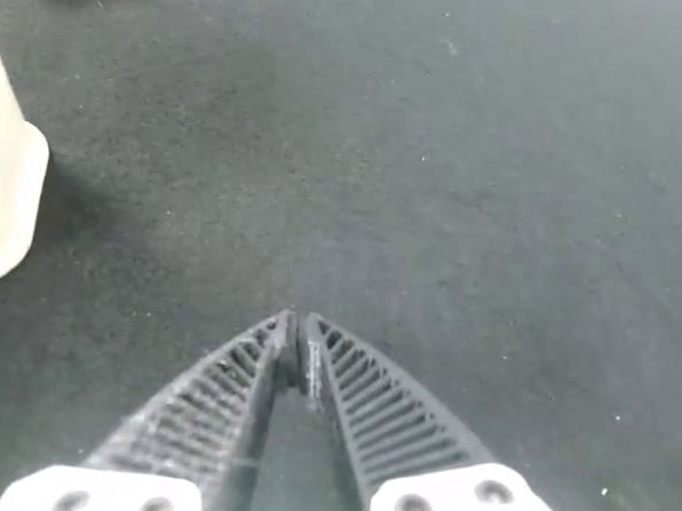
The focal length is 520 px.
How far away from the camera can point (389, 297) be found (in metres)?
0.203

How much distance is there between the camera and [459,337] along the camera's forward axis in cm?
20.2

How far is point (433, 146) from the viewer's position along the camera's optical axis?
243mm

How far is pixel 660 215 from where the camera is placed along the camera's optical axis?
0.254 meters

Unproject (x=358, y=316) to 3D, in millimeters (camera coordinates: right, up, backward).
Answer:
(7, -23, -197)

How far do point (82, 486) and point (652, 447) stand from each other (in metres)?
0.203

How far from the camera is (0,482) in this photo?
15.1 cm

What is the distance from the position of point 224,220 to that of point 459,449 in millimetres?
140

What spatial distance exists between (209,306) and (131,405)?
0.133ft

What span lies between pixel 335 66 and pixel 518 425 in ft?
0.592

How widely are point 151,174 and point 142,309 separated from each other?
5.7cm

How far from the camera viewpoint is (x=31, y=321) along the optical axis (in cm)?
17.3

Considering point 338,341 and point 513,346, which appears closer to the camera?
point 338,341

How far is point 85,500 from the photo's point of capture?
74 mm

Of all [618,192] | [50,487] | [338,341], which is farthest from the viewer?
[618,192]

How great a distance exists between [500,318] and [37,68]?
221 mm

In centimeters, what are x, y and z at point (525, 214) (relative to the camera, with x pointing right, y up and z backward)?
(8.4, 1.9, -23.6)

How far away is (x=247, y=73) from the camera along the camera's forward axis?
241 mm

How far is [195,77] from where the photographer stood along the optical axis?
234 millimetres

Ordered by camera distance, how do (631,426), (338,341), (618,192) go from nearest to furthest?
1. (338,341)
2. (631,426)
3. (618,192)

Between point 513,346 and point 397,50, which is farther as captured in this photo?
point 397,50

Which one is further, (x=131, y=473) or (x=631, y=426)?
(x=631, y=426)

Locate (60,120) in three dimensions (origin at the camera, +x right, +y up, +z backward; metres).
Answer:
(-0.114, 0.055, -0.209)
